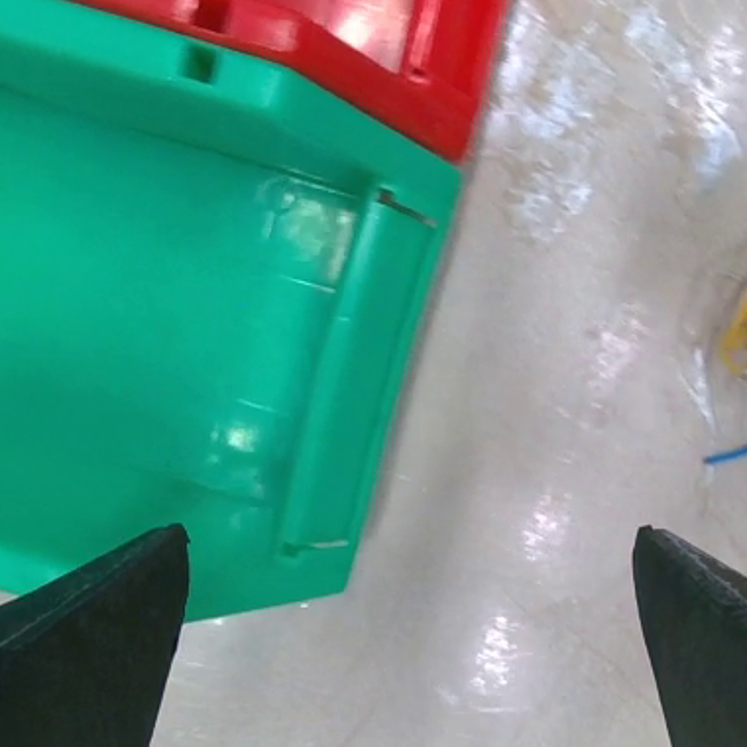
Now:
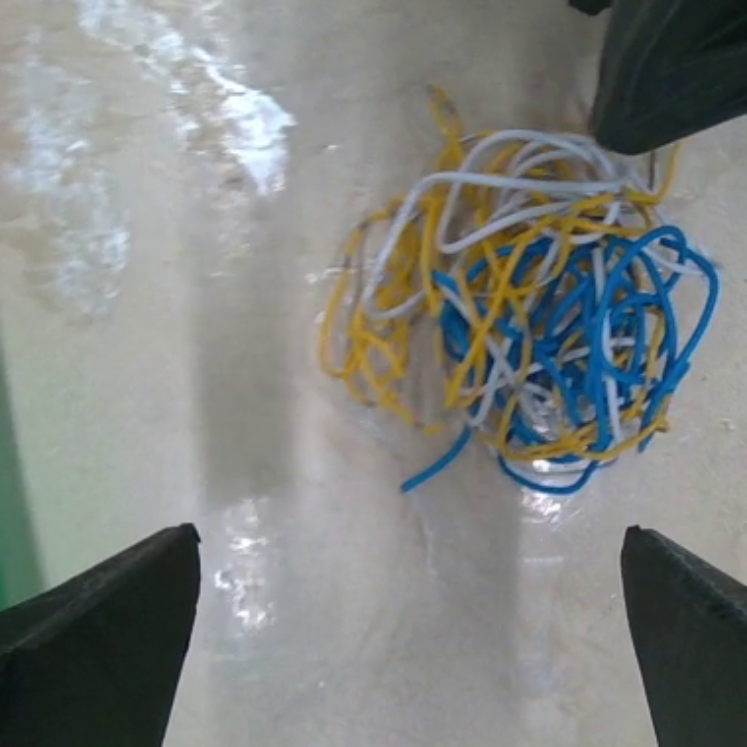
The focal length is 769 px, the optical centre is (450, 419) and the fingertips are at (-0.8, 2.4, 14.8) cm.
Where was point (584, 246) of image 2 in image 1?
out of view
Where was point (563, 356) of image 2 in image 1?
out of view
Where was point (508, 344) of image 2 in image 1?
out of view
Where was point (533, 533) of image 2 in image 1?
out of view
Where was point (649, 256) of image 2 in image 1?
out of view
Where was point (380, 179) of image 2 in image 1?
out of view
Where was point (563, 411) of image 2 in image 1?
out of view
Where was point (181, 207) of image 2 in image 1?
[637, 186]
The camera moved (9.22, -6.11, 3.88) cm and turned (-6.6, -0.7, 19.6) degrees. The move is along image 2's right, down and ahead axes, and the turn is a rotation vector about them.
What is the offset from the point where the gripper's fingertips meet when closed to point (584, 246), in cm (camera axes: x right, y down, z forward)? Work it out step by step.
In image 1: out of view, so can't triangulate
Depth by eye ≈ 17.3 cm
Right of the camera = (x − centre x) × depth / focal length = (584 − 450) × 17.3 / 769 = 3.0 cm
Down from the camera = (y − centre y) × depth / focal length = (246 − 419) × 17.3 / 769 = -3.9 cm
Offset = (right, down, depth) − fingertips = (3.0, -3.9, 17.3) − (-0.8, 2.4, 14.8) = (3.8, -6.3, 2.5) cm
Would the fingertips close on that exact spot? no
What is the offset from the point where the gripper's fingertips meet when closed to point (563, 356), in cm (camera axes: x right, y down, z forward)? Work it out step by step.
In image 1: out of view, so can't triangulate
Depth by eye ≈ 17.2 cm
Right of the camera = (x − centre x) × depth / focal length = (563 − 450) × 17.2 / 769 = 2.5 cm
Down from the camera = (y − centre y) × depth / focal length = (356 − 419) × 17.2 / 769 = -1.4 cm
Offset = (right, down, depth) − fingertips = (2.5, -1.4, 17.2) − (-0.8, 2.4, 14.8) = (3.3, -3.8, 2.4) cm
Would the fingertips close on that exact spot? no
